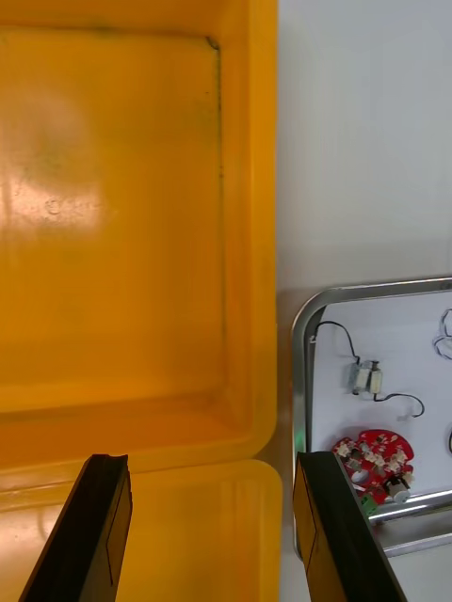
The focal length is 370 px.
the surface at 147,377 depth (from camera) (millimeters) ... 296
the surface at 124,210 depth (from camera) (millimeters) ... 270
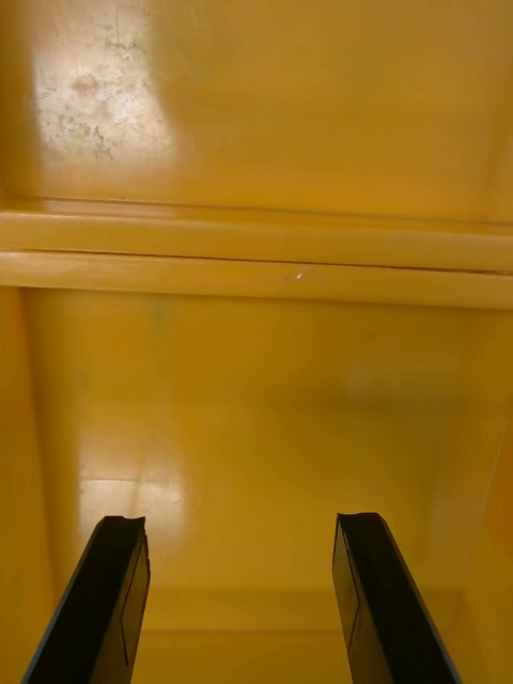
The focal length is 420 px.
the surface at 294,97 depth (from camera) (millimeters) ... 213
the surface at 286,429 depth (from camera) (millimeters) ... 267
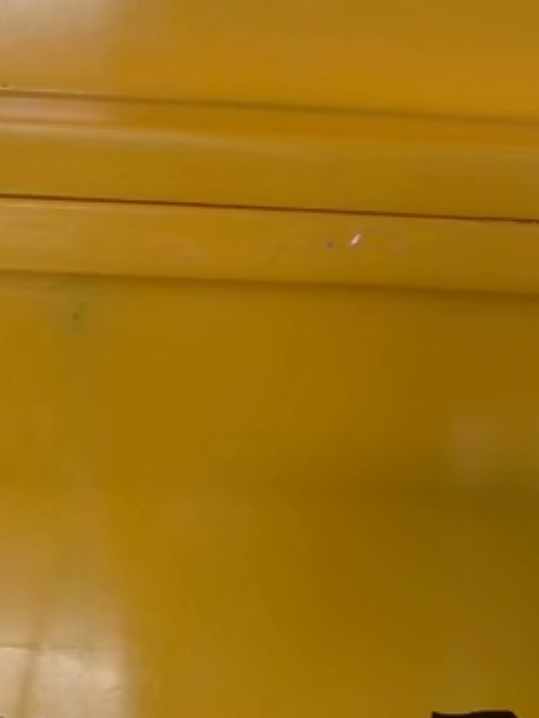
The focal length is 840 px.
the surface at 101,43 depth (from camera) (millimeters) ... 221
the surface at 75,167 depth (from camera) (millimeters) ... 168
